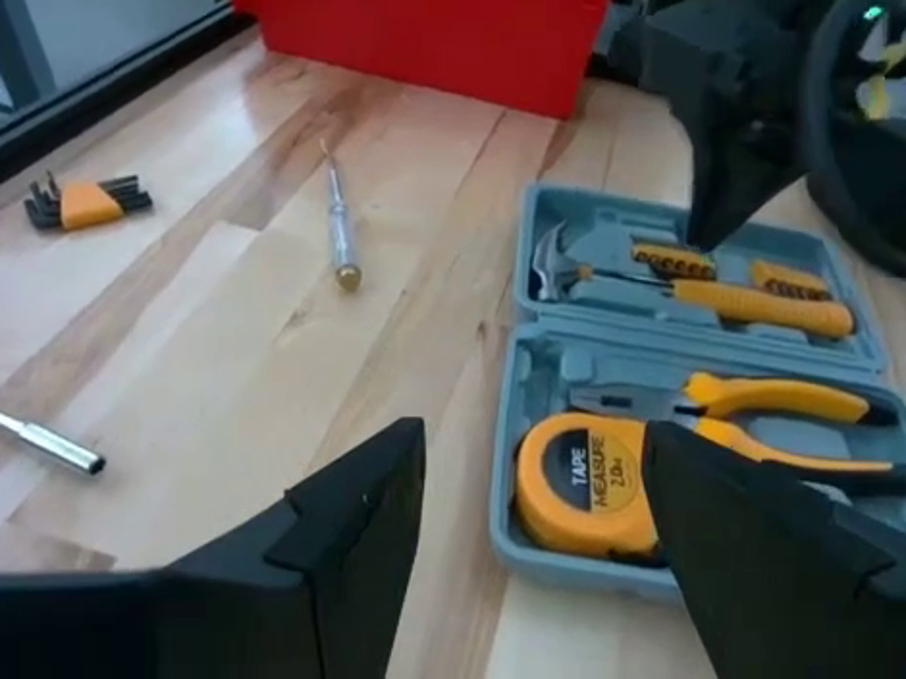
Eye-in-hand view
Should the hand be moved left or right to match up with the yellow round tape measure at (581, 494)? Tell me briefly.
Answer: Right!
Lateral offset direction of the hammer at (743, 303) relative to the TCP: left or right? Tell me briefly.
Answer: I'm going with right.
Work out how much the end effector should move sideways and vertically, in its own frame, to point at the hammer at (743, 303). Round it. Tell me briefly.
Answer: Move 12 cm right and 4 cm down.
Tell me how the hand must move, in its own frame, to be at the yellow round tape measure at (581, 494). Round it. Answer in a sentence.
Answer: The gripper should go 2 cm right, 8 cm down and 10 cm forward.
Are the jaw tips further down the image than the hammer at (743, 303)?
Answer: Yes.
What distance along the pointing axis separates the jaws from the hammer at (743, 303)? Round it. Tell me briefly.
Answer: The hammer at (743, 303): 22 cm.
